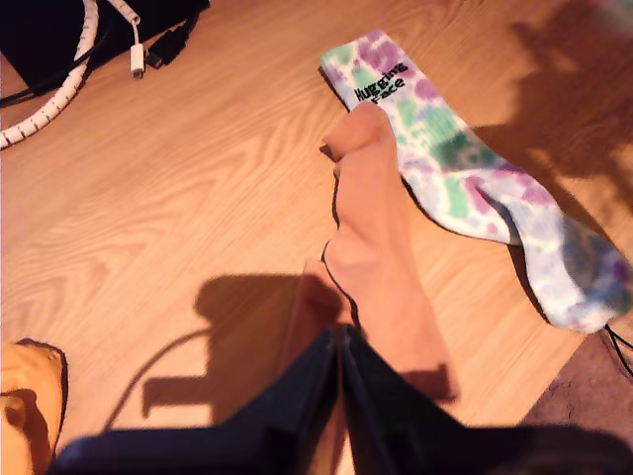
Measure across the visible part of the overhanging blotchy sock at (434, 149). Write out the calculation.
Real span ≈ 30.3 cm
Edge pixels: (329, 51), (614, 317)
Span in the image = sqrt((614 - 329)^2 + (317 - 51)^2) = 390 px
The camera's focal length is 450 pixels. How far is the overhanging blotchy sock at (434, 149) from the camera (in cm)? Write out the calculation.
Depth = focal length * real span / span in the image = 450 * 30.3 / 390 = 35.0 cm
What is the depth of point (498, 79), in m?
0.415
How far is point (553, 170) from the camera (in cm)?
37.7
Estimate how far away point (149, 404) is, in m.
0.290
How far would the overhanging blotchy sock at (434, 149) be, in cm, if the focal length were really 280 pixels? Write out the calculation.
Depth = focal length * real span / span in the image = 280 * 30.3 / 390 = 21.8 cm
